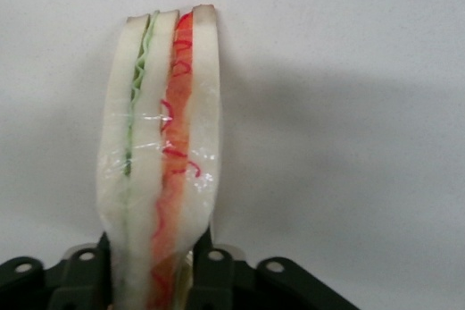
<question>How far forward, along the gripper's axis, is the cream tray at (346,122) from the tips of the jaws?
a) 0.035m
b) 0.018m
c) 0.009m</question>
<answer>a) 0.035m</answer>
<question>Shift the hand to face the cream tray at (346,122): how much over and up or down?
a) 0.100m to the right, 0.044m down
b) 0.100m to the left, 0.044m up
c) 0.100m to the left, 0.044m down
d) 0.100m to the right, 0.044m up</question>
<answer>d) 0.100m to the right, 0.044m up</answer>
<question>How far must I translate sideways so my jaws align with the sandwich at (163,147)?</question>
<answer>0.003m to the right</answer>
